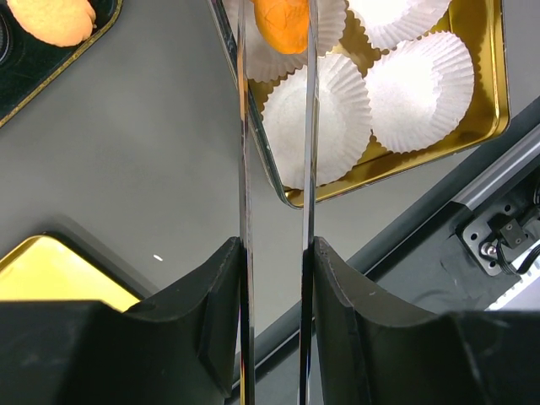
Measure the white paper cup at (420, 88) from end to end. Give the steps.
Actual size: about 7.5 cm
Edge pixels: (413, 41), (430, 144)
Size in the image = sqrt((430 - 413)^2 + (144 - 41)^2) = 104 px
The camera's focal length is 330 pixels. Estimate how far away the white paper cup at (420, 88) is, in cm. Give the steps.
Distance from the camera = focal length * actual size / size in the image = 330 * 7.5 / 104 = 23.8 cm
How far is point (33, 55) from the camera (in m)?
0.207
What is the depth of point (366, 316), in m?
0.064
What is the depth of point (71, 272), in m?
0.254
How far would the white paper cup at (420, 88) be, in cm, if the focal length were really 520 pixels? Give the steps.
Distance from the camera = focal length * actual size / size in the image = 520 * 7.5 / 104 = 37.5 cm
